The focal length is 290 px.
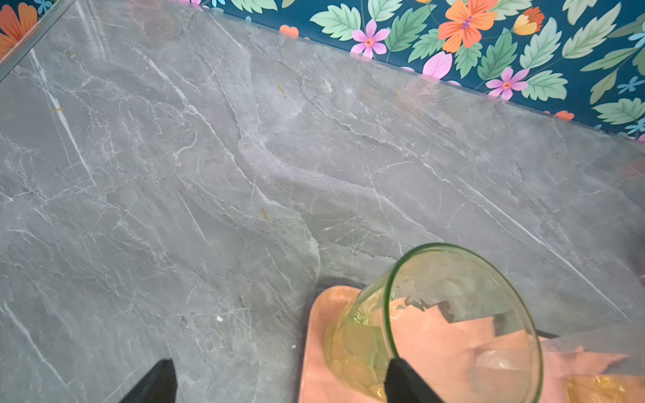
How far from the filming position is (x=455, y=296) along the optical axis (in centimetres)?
18.8

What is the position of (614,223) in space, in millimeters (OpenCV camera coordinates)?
(396, 30, 459)

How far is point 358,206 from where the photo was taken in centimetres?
34.8

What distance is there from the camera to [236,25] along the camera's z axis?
0.44 m

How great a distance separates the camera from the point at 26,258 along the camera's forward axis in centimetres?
22.0

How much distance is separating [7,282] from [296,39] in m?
0.46

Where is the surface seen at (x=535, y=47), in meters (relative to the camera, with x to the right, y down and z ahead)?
(0.319, -0.218, 0.497)

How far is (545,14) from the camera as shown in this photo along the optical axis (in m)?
0.46

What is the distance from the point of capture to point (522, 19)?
0.47 metres

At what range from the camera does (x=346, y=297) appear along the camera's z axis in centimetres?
28.5

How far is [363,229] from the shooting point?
13.18 inches

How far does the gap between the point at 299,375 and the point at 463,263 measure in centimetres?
16.2

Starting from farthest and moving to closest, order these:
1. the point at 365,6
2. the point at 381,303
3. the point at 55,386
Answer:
the point at 365,6, the point at 55,386, the point at 381,303

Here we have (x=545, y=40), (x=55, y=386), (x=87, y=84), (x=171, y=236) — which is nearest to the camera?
(x=55, y=386)

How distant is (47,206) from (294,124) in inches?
10.88

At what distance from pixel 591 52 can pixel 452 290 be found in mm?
516

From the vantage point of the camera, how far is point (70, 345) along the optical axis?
0.20 metres

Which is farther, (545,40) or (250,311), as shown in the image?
(545,40)

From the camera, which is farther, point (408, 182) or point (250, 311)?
point (408, 182)

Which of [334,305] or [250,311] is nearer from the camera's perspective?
[250,311]

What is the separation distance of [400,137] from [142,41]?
372mm

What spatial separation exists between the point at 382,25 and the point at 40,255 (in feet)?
1.71

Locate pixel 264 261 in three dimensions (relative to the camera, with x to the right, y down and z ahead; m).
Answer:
(-0.059, 0.057, 0.283)
